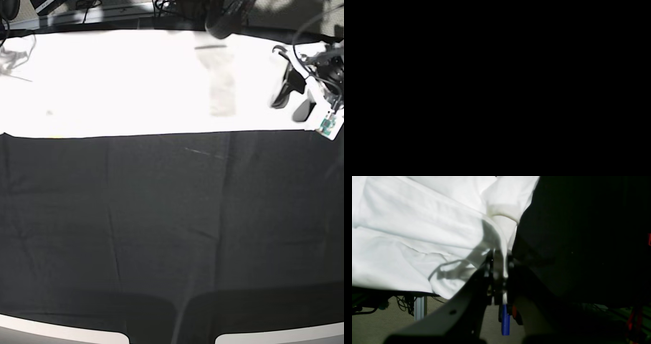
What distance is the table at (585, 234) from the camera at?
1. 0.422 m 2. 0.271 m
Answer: 2. 0.271 m
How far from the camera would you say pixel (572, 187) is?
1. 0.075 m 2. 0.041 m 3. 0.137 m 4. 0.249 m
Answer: 4. 0.249 m
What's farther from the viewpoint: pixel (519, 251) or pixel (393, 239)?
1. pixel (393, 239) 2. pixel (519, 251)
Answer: 2. pixel (519, 251)
